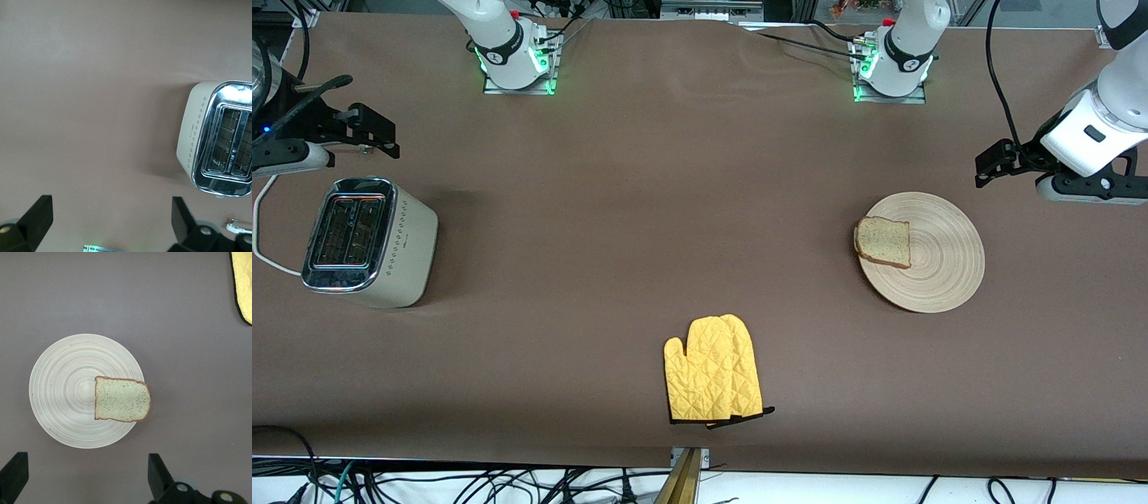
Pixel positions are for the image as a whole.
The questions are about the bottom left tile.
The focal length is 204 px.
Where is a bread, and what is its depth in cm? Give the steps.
Location: (123, 399)
Opposite edges: (95, 397), (151, 402)
Span in the image = √((151 − 95)² + (402 − 397)²) = 56 px
Physical span ≈ 14.1 cm
Distance from the camera = focal length × physical span / span in the image = 204 × 14.1 / 56 = 51.4 cm
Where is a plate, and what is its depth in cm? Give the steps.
Location: (68, 405)
Opposite edges: (73, 447), (95, 334)
Span in the image = √((95 − 73)² + (447 − 334)²) = 115 px
Physical span ≈ 30.6 cm
Distance from the camera = focal length × physical span / span in the image = 204 × 30.6 / 115 = 54.3 cm
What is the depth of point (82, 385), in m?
0.55
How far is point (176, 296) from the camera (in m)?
0.52
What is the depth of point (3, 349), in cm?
54.2
